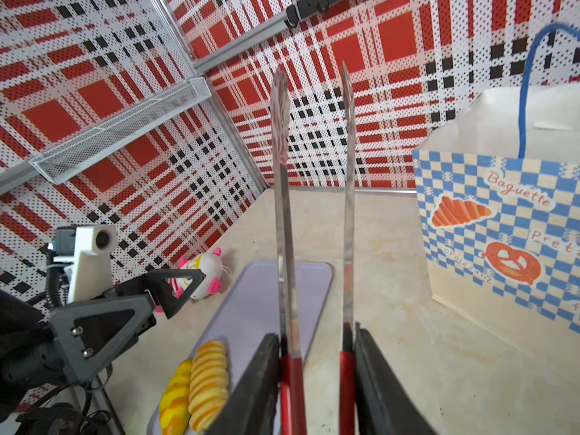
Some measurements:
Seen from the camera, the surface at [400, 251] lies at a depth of 508 mm.
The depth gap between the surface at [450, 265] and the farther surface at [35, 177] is 306 mm.
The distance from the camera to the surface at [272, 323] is 527 mm.
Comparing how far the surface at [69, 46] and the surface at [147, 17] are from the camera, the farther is the surface at [147, 17].
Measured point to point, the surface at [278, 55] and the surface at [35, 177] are 631 mm apart.
